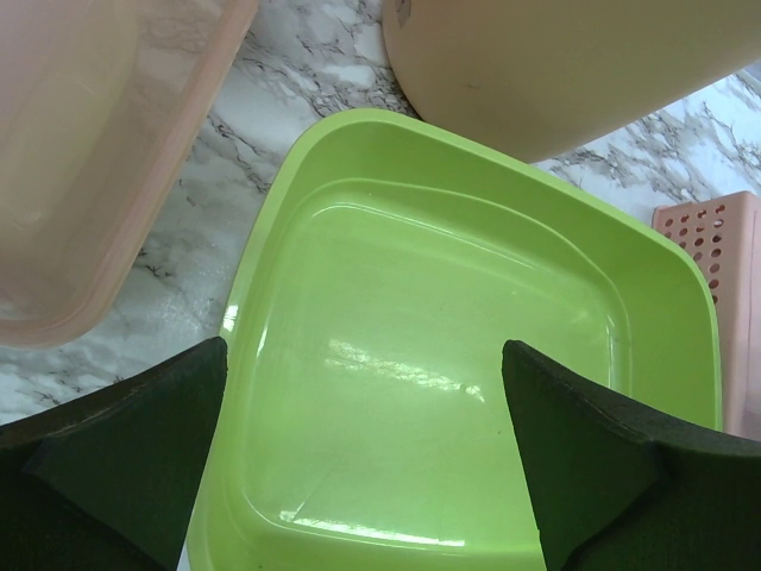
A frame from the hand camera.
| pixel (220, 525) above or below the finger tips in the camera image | below |
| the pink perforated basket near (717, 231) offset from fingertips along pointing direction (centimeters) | 22.2 |
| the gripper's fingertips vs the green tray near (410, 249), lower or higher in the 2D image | lower |
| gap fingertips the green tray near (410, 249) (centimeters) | 20.5 |
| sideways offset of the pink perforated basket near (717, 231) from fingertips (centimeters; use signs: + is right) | 30.3 |
